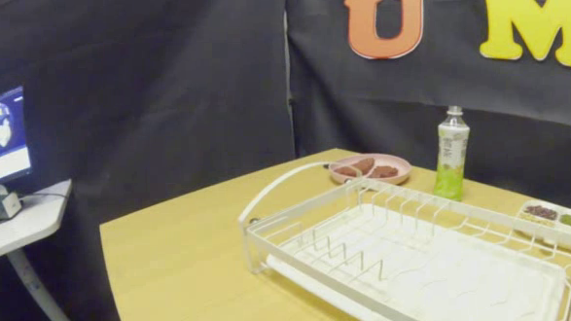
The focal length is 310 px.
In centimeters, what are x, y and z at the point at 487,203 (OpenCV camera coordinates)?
(43.0, 9.2, 56.5)

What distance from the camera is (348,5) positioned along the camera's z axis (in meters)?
0.942

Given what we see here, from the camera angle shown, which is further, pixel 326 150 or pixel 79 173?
pixel 326 150

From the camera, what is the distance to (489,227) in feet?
1.511

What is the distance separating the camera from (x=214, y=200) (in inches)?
27.81

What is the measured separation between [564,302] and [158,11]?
121.6cm

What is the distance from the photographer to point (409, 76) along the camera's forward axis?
2.751 feet

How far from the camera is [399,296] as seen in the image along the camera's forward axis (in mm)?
300

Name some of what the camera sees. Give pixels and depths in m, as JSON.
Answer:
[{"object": "dish rack", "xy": [433, 274], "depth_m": 0.336}, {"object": "tabletop", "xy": [181, 284], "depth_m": 0.387}]

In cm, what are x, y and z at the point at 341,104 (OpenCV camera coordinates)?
(18.3, -22.2, 104.4)

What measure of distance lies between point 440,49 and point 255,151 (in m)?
0.729

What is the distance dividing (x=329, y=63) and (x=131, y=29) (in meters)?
0.680

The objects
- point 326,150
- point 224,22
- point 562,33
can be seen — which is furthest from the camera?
point 326,150

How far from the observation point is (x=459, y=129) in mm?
520

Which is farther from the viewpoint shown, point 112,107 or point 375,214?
point 112,107

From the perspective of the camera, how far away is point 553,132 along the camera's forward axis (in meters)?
0.544

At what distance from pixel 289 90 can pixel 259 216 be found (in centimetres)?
77.8

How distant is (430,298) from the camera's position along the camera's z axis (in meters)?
0.290
